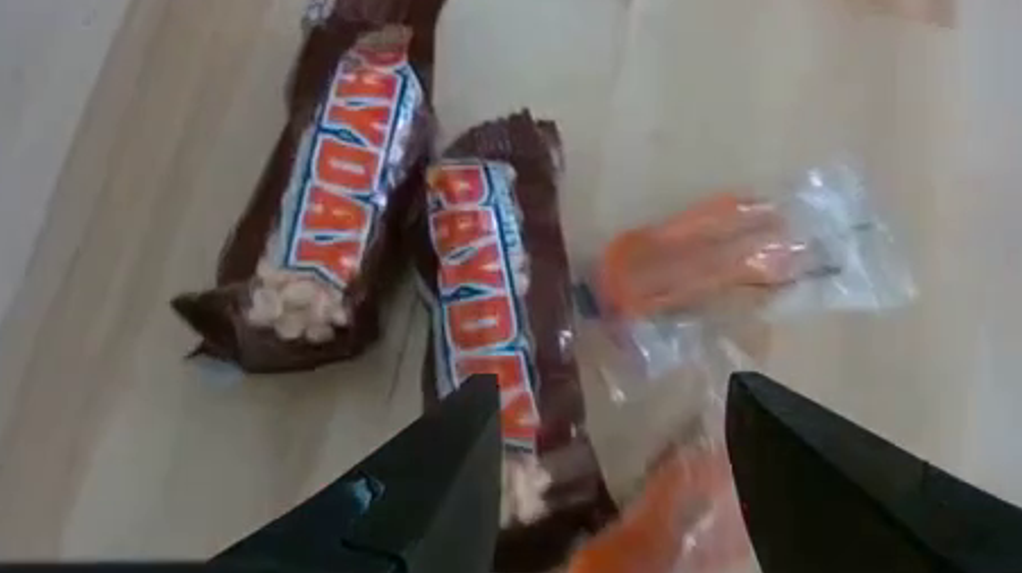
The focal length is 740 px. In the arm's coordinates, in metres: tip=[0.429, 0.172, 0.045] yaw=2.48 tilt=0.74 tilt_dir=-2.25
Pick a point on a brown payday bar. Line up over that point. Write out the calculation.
Brown payday bar: at (284, 318)
Going straight down, the gripper lands at: (612, 462)
Error right in the picture ≈ -0.063 m
Error up in the picture ≈ 0.022 m
Picture right, in the arm's axes = (cos(yaw), sin(yaw)) = (cos(2.48), sin(2.48)) = (-0.789, 0.614)
Picture up, in the arm's axes = (-sin(yaw), cos(yaw)) = (-0.614, -0.789)
Move = error right * picture right + error up * picture up = -0.063 * (-0.789, 0.614) + 0.022 * (-0.614, -0.789) = (0.036, -0.056) m
New position = tip + move = (0.429, 0.172) + (0.036, -0.056) = (0.465, 0.116) m
Length of the move = sqrt(0.036^2 + (-0.056)^2) = 0.067 m
Lined up before the move (within 0.02 m)? 0.067 >= 0.02, so no
